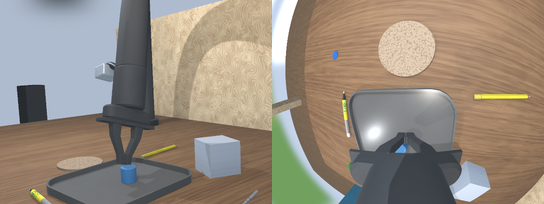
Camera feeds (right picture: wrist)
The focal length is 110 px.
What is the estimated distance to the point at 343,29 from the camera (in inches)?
7.24

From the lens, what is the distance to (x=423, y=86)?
0.172m

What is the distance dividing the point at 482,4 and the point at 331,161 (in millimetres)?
646

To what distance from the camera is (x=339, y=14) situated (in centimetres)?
17.6

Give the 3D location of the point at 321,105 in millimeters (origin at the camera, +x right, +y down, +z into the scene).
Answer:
(-258, 11, 265)

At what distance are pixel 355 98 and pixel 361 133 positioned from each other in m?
0.082

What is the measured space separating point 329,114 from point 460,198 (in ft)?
1.234

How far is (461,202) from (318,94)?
1.814 ft

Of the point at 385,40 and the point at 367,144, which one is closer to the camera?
the point at 385,40

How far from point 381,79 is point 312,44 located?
11.23 inches

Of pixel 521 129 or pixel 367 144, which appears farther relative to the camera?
pixel 367 144

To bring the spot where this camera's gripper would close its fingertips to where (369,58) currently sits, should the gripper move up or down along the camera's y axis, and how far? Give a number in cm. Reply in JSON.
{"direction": "up", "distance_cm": 13.2}

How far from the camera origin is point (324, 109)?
0.861ft

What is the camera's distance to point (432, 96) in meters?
0.169

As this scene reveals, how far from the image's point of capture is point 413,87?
177mm

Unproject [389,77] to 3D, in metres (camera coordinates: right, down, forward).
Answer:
(-0.032, -0.041, 0.184)

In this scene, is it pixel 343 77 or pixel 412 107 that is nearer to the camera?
pixel 412 107

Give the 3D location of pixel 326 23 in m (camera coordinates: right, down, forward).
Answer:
(-0.216, -0.208, 0.192)

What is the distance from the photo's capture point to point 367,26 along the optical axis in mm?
169

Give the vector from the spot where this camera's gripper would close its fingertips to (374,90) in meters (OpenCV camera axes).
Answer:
(-0.053, -0.074, 0.008)

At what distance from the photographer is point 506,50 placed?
0.117m

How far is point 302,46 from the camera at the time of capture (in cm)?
143.7

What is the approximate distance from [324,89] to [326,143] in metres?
0.209

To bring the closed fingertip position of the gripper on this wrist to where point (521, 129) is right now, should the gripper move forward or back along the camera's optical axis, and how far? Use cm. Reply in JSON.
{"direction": "back", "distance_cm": 4.0}

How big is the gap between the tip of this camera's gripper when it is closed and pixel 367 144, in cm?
11.9
